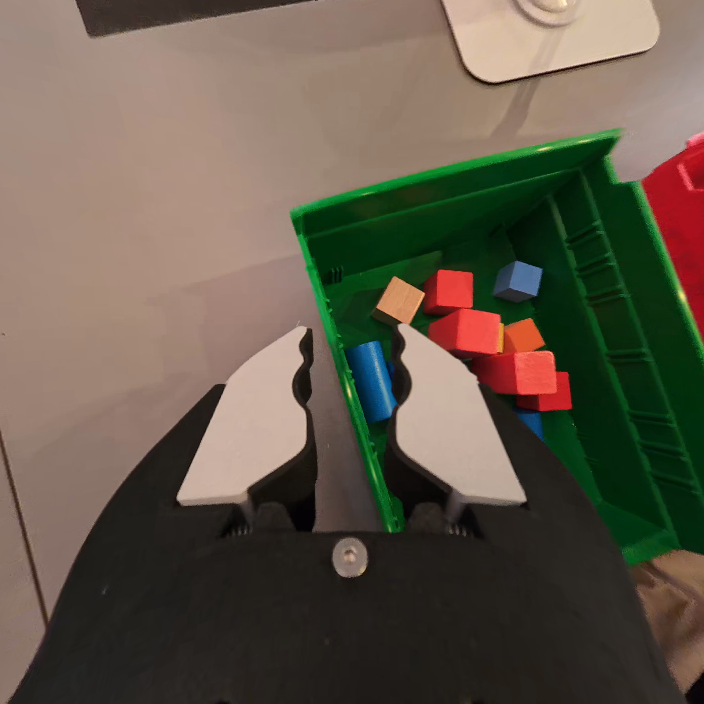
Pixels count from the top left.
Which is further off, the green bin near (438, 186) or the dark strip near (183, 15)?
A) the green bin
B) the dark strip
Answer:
B
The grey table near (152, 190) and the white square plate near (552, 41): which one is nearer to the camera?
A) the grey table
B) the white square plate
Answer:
A
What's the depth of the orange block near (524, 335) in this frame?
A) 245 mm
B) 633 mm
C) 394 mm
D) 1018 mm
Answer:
A
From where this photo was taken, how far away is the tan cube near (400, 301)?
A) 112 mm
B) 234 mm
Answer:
B
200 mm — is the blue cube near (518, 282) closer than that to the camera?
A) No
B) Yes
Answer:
A
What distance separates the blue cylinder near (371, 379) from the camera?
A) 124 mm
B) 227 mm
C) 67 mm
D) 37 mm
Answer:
B
